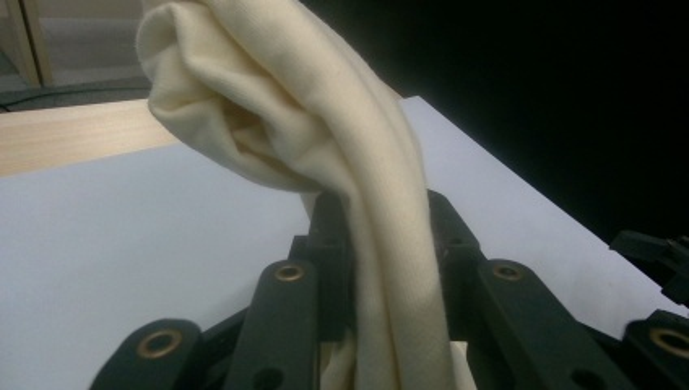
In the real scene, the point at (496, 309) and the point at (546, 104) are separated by 96 cm, point to point.
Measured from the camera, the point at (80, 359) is 20 cm away.
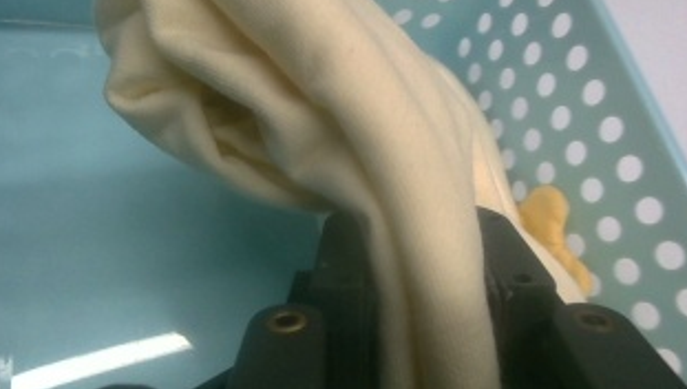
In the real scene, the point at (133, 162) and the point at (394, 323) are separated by 13 cm, point to point.
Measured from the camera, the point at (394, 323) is 8 cm away.
